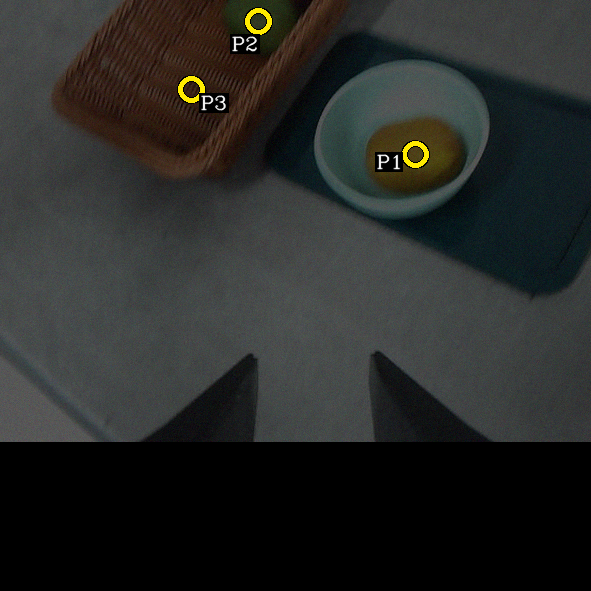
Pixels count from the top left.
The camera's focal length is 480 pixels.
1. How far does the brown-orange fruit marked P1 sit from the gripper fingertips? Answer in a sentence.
Right now, the brown-orange fruit marked P1 is 255 mm from the gripper tips.
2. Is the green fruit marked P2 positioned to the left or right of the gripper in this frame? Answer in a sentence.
The green fruit marked P2 is positioned to the gripper's left.
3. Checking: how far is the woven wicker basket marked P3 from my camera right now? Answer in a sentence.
Looking through the camera, the woven wicker basket marked P3 is about 468 mm away.
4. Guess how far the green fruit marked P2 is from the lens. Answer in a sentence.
In this image, the depth of the green fruit marked P2 is roughly 413 mm.
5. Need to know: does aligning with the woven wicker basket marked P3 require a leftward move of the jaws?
Yes.
